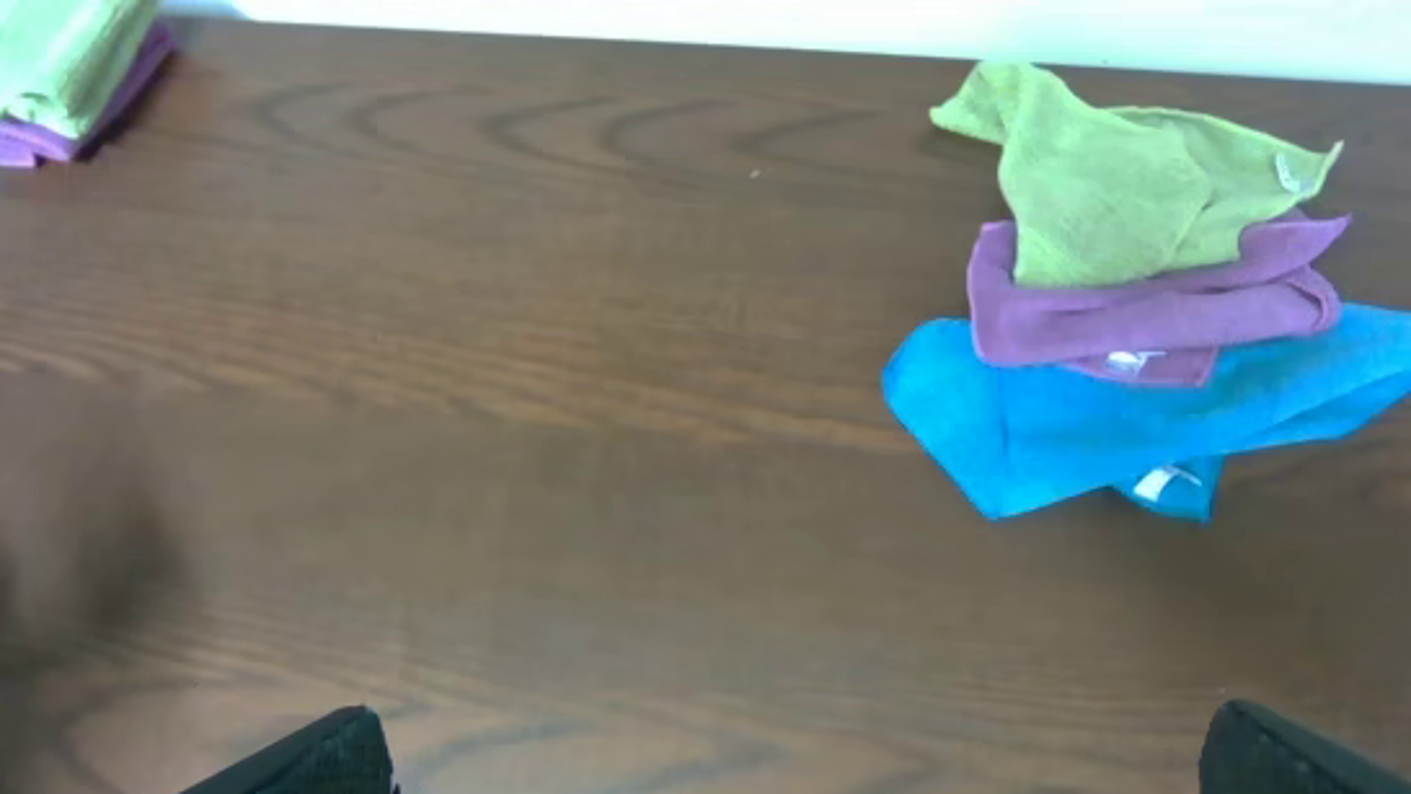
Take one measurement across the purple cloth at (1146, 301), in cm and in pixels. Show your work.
Actual span ~ 22.4 cm
Opposite edges: (973, 308), (1337, 295)
Span in pixels = sqrt((1337 - 973)**2 + (308 - 295)**2) = 364 px
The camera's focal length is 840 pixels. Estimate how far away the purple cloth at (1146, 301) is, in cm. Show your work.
Distance from the camera = focal length * actual span / span in pixels = 840 * 22.4 / 364 = 51.7 cm
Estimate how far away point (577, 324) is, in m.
0.565
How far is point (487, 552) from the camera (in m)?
0.501
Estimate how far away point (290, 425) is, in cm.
54.3
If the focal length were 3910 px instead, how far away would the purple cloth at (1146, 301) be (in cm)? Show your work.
Distance from the camera = focal length * actual span / span in pixels = 3910 * 22.4 / 364 = 240.6 cm
